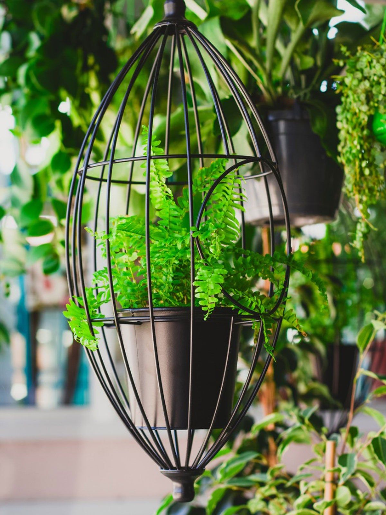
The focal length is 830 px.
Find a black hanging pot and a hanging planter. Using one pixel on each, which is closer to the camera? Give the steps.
Black hanging pot: pixel (179, 366), depth ≈ 85.8 cm
Hanging planter: pixel (298, 174), depth ≈ 109.4 cm
Comparison: 85.8 < 109.4
Answer: black hanging pot
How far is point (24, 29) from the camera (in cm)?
145.3
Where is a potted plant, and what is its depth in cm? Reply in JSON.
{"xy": [177, 294], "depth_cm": 90.3}
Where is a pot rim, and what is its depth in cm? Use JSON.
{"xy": [182, 314], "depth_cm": 85.0}
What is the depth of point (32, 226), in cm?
137.6
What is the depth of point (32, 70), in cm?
134.3
